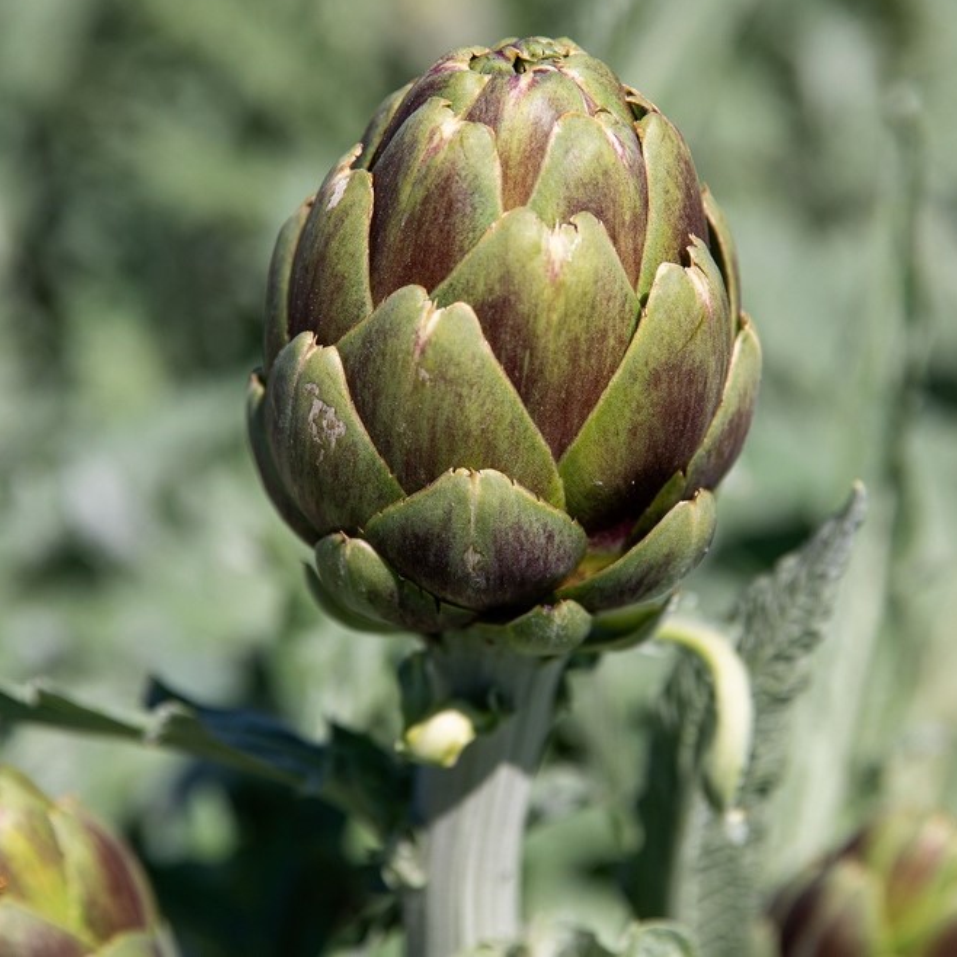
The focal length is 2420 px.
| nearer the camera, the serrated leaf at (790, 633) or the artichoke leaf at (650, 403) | the artichoke leaf |
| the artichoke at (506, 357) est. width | 98 millimeters |
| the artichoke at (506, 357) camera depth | 400 millimeters |
